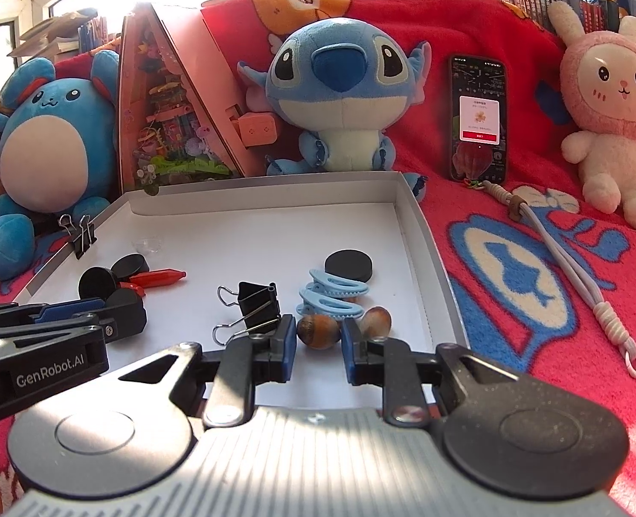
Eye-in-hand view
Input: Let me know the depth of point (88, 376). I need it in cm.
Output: Maybe 9.3 cm.
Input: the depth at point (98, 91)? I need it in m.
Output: The camera is 0.277 m from point (98, 91).
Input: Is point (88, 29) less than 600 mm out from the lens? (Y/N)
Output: Y
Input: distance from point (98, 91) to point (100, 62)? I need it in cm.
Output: About 3.8 cm, straight-line.
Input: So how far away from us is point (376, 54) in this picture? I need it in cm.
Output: Estimated at 22.9 cm.
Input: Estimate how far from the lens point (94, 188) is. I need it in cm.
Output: Maybe 30.9 cm.
